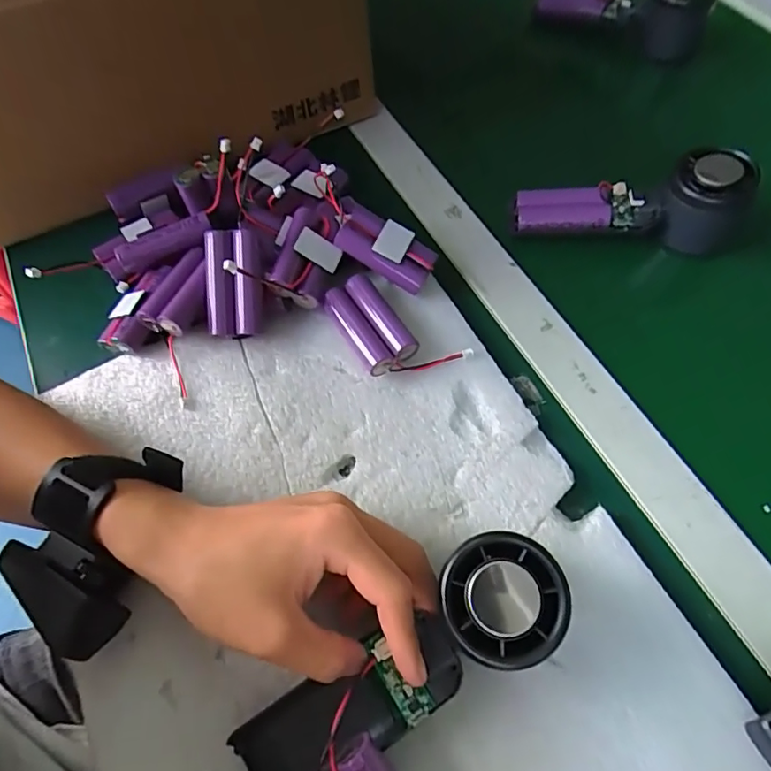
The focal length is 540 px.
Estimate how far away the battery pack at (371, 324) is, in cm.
35.0
